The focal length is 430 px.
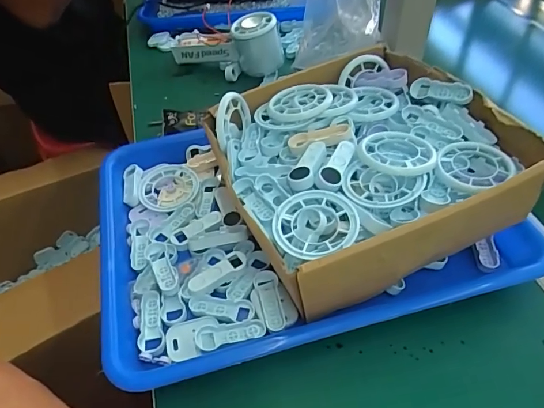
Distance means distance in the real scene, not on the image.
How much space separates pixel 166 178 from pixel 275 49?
225 mm

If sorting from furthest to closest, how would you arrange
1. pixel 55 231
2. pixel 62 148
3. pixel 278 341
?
pixel 62 148, pixel 55 231, pixel 278 341

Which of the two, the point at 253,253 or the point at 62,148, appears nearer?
the point at 253,253

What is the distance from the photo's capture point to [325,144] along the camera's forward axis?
0.339 metres

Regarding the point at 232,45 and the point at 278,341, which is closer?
the point at 278,341

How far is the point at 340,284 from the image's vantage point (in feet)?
0.933

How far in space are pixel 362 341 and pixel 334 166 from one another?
0.419ft

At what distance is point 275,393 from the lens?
301mm

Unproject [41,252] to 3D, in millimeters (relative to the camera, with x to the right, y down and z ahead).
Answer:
(-448, 94, 816)

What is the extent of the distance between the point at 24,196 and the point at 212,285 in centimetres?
56.6

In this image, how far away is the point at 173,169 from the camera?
0.424 m

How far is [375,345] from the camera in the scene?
1.015ft

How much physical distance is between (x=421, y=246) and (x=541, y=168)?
0.288 ft

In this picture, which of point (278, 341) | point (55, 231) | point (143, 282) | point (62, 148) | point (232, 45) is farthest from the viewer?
point (62, 148)

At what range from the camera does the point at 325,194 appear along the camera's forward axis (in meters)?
0.306

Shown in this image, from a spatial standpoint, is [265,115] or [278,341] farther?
[265,115]

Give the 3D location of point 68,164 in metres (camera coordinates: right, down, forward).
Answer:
(-0.406, -0.079, 0.841)

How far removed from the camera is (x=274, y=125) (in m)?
0.366

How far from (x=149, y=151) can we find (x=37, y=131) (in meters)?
0.633

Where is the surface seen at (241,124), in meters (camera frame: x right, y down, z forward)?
(-0.028, -0.071, 0.386)

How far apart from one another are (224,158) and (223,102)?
4.6 centimetres

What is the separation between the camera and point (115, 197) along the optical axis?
1.348 ft

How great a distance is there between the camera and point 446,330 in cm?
31.1
